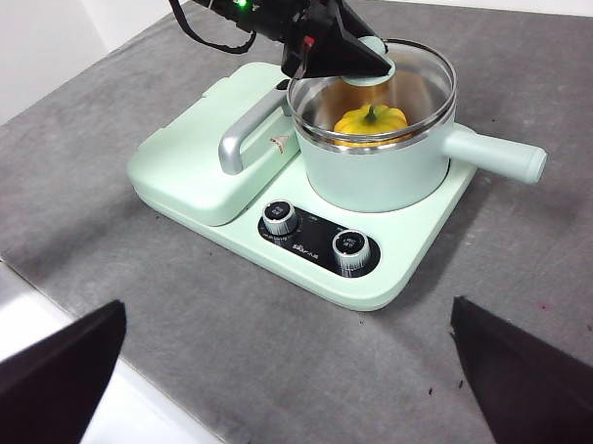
Depth estimate for the steamer @ column 378, row 176, please. Roughly is fine. Use a full sentence. Answer: In camera coordinates, the steamer @ column 378, row 176 has a depth of 406 mm.
What do the fingertips have to move, sideways, up/down and forward/back, to reach the lid @ column 413, row 71? Roughly is fine. Use a full sentence. Answer: The end effector reaches the lid @ column 413, row 71 with its fingertips after moving 127 mm to the right, 38 mm up and 365 mm forward.
how far ahead along the gripper direction is the yellow-orange pumpkin @ column 370, row 122
Roughly is fine. Use a full sentence. Answer: Projected onto the approach axis, the distance from the fingertips to the yellow-orange pumpkin @ column 370, row 122 comes to 344 mm.
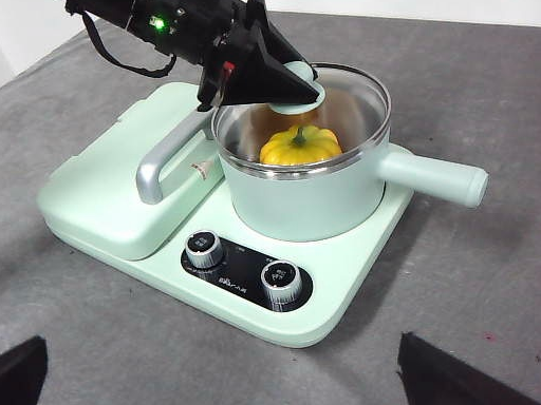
Depth estimate for the pumpkin @ column 298, row 146, please. Roughly is fine. Use a full sentence. Answer: In camera coordinates, the pumpkin @ column 298, row 146 has a depth of 448 mm.
